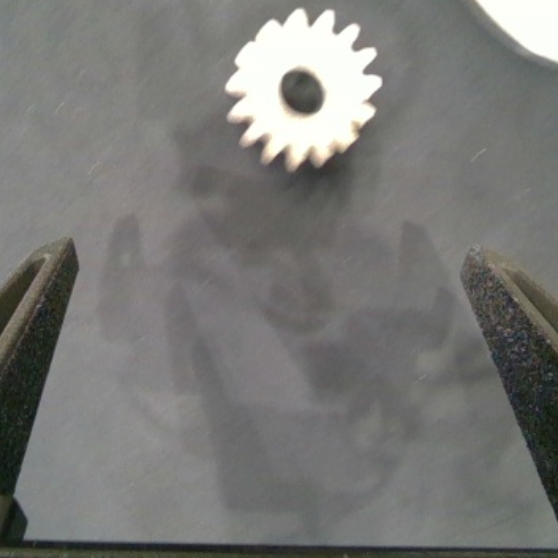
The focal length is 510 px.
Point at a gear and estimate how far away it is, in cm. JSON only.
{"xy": [302, 86], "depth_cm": 17.1}
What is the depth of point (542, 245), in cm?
18.4
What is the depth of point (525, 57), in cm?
16.7
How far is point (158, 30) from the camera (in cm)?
16.7
